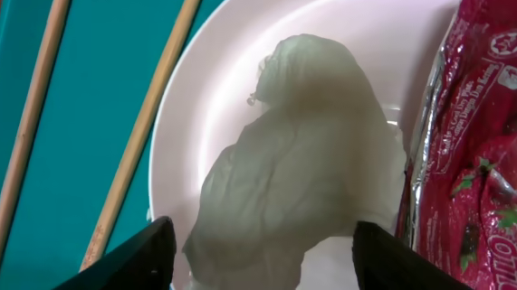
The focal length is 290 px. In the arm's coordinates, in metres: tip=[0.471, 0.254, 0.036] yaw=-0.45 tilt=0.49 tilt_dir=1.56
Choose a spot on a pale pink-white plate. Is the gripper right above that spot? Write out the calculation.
Pale pink-white plate: pixel (339, 19)
Where the gripper would land: (273, 216)
Offset right in the image: about 0.024 m
Offset up in the image: about 0.076 m
Image right, in the arm's axes = (cos(yaw), sin(yaw)) = (cos(-0.45), sin(-0.45)) = (0.900, -0.435)
Image up, in the arm's axes = (-sin(yaw), cos(yaw)) = (0.435, 0.900)
Move = offset right * image right + offset up * image up = 0.024 * (0.900, -0.435) + 0.076 * (0.435, 0.900) = (0.055, 0.058) m
New position = tip + move = (0.471, 0.254) + (0.055, 0.058) = (0.526, 0.312) m
Distance to move = sqrt(0.055^2 + 0.058^2) = 0.080 m
Lined up (within 0.02 m)? 0.080 >= 0.02, so no
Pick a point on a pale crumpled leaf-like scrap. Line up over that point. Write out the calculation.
Pale crumpled leaf-like scrap: pixel (292, 154)
Where the gripper would land: (273, 216)
Offset right in the image: about 0.007 m
Offset up in the image: about 0.025 m
Image right, in the arm's axes = (cos(yaw), sin(yaw)) = (cos(-0.45), sin(-0.45)) = (0.900, -0.435)
Image up, in the arm's axes = (-sin(yaw), cos(yaw)) = (0.435, 0.900)
Move = offset right * image right + offset up * image up = 0.007 * (0.900, -0.435) + 0.025 * (0.435, 0.900) = (0.017, 0.019) m
New position = tip + move = (0.471, 0.254) + (0.017, 0.019) = (0.488, 0.273) m
Distance to move = sqrt(0.017^2 + 0.019^2) = 0.025 m
Lined up before moving (within 0.02 m)? 0.025 >= 0.02, so no
